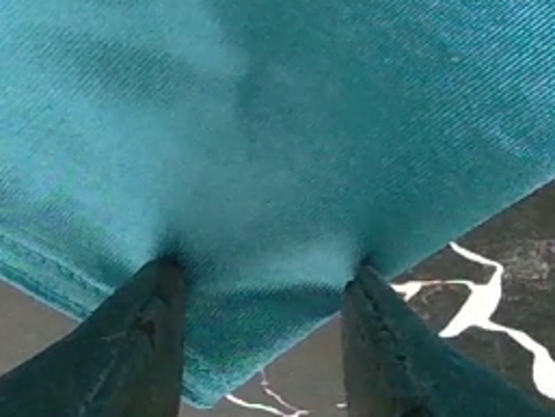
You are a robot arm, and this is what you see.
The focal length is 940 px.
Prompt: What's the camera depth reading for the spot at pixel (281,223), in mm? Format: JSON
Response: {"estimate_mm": 139}

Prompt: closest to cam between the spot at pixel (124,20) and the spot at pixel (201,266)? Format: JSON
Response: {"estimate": "spot at pixel (124,20)"}

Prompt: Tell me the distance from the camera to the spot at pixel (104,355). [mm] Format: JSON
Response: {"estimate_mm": 102}

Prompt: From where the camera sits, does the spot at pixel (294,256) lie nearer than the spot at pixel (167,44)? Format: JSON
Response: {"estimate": false}

